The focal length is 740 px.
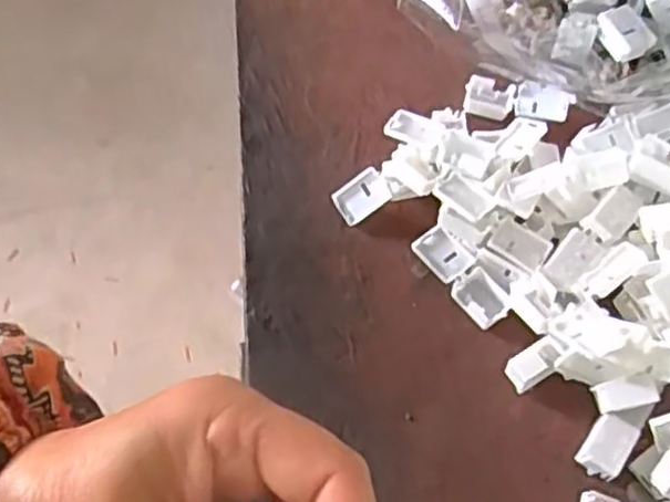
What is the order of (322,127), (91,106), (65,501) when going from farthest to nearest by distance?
(91,106)
(322,127)
(65,501)

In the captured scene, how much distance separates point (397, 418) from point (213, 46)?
3.587ft

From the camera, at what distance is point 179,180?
1.238 m

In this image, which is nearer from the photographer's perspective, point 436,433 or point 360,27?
point 436,433

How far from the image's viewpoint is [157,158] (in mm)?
1248

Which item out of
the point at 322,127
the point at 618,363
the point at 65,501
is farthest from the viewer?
the point at 322,127

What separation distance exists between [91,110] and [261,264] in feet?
3.342

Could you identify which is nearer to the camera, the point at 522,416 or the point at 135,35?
the point at 522,416

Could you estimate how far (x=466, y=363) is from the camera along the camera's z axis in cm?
35.4

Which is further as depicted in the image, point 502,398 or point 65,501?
point 502,398

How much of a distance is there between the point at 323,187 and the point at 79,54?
3.524 ft

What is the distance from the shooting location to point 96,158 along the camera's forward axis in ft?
4.081

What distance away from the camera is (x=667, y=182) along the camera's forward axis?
348 millimetres

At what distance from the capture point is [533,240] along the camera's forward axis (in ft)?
1.185

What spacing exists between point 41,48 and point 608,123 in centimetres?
120.8

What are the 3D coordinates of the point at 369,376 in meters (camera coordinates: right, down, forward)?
(0.016, 0.059, 0.349)

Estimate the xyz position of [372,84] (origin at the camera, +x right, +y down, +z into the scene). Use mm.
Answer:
(22, -96, 426)

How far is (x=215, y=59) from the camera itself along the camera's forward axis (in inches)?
51.49

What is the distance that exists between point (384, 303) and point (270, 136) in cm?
11.5

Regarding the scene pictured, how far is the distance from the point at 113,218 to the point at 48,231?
0.104 metres

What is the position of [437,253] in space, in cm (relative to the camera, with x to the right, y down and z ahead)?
(5.1, 0.1, 37.0)

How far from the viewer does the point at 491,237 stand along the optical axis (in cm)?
35.8

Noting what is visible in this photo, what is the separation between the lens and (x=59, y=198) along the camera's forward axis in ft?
3.997
